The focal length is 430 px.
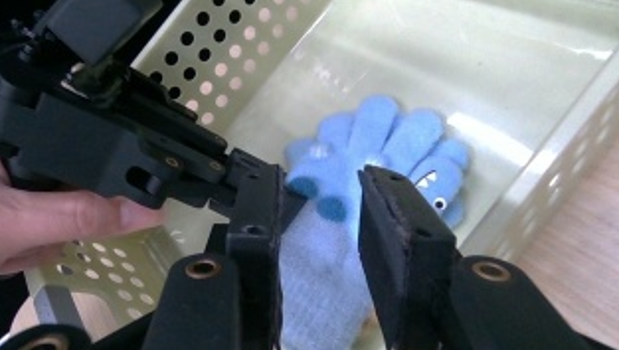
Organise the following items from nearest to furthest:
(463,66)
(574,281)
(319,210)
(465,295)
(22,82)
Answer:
(465,295), (22,82), (574,281), (319,210), (463,66)

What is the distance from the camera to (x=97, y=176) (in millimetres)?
142

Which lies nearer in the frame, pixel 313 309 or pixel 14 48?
pixel 14 48

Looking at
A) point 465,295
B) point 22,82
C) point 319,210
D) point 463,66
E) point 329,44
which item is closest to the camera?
point 465,295

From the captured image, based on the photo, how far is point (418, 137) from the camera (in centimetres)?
22.0

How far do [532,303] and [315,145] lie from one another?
18.8 cm

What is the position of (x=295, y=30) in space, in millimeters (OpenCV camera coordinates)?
(-10, -102, 303)

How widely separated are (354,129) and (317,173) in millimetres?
33

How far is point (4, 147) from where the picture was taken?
0.462 ft

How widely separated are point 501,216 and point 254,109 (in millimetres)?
213

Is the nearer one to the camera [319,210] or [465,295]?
[465,295]

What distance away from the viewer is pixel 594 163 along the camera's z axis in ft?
0.62

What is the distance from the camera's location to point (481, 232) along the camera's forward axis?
0.401 ft

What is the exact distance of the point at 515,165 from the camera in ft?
0.68

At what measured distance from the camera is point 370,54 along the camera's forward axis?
27.4cm

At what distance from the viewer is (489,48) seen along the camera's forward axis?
0.773ft

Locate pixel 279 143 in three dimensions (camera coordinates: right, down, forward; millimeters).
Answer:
(-20, -21, 282)

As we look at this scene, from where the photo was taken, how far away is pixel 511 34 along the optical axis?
233 mm

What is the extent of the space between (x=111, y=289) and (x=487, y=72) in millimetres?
238

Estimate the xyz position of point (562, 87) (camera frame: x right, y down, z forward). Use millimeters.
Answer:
(119, -41, 210)

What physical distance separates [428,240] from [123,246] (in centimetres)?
26.2

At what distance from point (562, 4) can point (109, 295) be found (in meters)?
0.28

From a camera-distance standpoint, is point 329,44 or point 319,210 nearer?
point 319,210
